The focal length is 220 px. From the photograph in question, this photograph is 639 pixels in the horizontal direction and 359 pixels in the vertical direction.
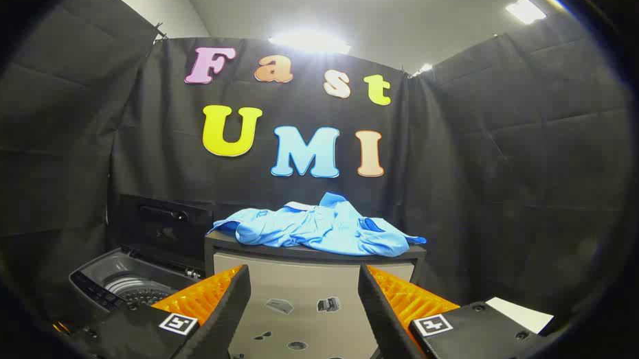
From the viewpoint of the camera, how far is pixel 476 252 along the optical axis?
2.771 ft

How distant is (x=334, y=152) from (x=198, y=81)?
2.983ft

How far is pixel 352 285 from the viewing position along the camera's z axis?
36.2 centimetres

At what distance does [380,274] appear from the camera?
5.16 inches

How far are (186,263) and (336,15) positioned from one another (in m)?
2.675

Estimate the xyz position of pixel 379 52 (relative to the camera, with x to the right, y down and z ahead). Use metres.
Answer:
(0.754, -1.789, 2.286)

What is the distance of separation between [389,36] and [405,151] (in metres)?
1.806

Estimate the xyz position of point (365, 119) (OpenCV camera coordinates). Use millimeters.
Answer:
(275, -408, 1267)

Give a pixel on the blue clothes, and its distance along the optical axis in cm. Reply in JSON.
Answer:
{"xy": [322, 227], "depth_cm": 42.6}

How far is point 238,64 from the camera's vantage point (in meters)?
1.105

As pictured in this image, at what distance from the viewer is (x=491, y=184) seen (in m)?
0.865

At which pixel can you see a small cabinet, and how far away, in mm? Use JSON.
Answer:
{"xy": [305, 323], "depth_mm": 368}

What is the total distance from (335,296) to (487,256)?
2.939ft

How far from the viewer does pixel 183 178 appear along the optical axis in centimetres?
98.8

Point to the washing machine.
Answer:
(130, 285)

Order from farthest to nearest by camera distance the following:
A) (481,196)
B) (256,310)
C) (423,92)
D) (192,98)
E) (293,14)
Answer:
(293,14), (423,92), (192,98), (481,196), (256,310)

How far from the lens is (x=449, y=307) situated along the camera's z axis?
0.081 metres

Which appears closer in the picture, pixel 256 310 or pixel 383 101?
pixel 256 310

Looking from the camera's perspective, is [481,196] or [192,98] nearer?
[481,196]

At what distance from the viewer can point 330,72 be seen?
125.4cm
